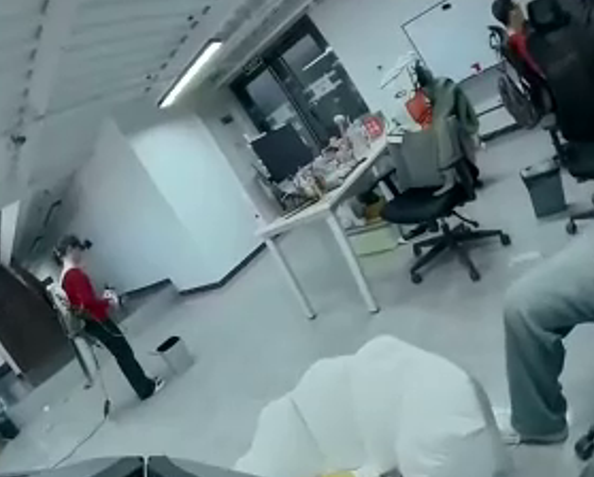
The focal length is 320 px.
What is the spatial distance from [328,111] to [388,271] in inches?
136.78

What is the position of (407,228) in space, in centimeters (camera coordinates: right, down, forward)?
(94.1, -9.2, 297.2)

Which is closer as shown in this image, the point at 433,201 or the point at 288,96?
the point at 433,201

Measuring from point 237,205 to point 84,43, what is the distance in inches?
119.79

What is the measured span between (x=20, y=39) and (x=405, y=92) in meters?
2.644

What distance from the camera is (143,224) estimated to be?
4.460 meters

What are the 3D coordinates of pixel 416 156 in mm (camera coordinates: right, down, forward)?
(780, -525, 2252)

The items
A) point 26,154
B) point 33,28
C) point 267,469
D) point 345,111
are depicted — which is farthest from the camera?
point 345,111

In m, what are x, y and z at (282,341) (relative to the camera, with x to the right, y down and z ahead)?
(-0.079, 0.737, 2.332)

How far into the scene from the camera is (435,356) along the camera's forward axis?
779mm

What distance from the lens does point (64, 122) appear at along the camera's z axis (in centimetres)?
316.3

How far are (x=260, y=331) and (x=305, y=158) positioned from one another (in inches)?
56.56

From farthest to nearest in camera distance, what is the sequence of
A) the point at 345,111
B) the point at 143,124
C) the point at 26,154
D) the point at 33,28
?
the point at 345,111
the point at 143,124
the point at 26,154
the point at 33,28

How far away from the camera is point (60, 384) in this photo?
10.228 ft

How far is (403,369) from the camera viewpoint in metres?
0.827

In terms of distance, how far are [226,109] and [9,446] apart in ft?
19.617

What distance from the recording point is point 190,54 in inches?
148.40

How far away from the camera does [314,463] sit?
92.5cm

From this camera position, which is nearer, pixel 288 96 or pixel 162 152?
pixel 162 152

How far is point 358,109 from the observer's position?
511.6 cm

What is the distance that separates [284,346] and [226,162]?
11.445 feet

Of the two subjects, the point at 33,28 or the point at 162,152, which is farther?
the point at 162,152

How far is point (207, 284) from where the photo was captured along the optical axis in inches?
176.86
